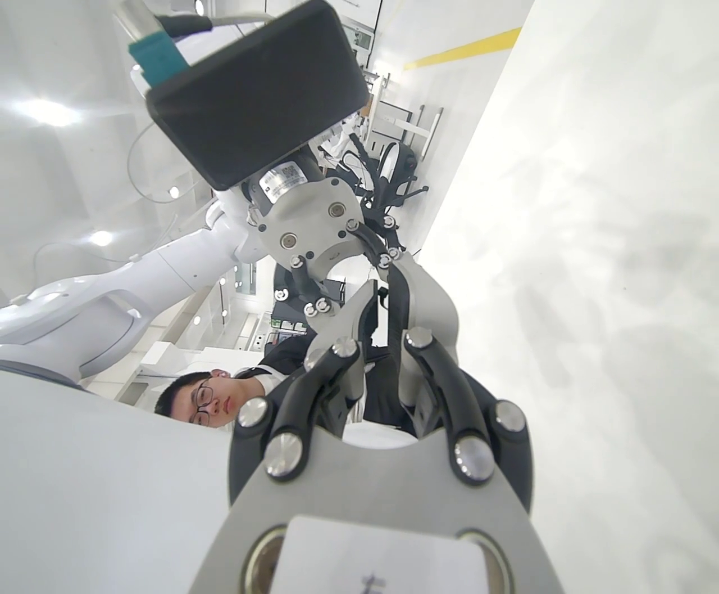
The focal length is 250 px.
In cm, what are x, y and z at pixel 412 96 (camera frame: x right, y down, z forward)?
(42.8, -250.7, 345.6)

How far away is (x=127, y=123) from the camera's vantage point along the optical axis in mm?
3774

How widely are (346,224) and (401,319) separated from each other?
3.44 inches

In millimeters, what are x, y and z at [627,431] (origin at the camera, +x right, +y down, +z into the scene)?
(174, 109, 177)

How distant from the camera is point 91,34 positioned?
3.11 meters

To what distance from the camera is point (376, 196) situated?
8.897 ft

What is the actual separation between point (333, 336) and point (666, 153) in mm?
274

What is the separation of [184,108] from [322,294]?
4.70 inches

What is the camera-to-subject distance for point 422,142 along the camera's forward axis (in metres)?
2.79

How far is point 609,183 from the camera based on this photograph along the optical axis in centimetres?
22.0

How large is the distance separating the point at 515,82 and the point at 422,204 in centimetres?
217.9

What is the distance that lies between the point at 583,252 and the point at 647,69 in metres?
0.16

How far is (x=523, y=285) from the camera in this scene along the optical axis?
28.5cm

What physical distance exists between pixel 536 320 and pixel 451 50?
3.28 metres

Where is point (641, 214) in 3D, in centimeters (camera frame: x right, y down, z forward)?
(20.2, -4.9, 19.4)

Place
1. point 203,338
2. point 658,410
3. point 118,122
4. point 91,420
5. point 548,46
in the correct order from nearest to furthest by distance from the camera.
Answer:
point 658,410 < point 91,420 < point 548,46 < point 118,122 < point 203,338

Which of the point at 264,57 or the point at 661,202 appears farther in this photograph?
the point at 661,202

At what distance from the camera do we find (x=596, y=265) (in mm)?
217

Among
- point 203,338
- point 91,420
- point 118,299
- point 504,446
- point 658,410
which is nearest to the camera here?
point 504,446

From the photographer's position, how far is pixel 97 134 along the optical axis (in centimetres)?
341.1

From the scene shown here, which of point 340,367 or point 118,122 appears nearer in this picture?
point 340,367

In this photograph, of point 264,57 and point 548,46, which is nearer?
point 264,57

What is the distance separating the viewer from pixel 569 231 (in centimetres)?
24.6
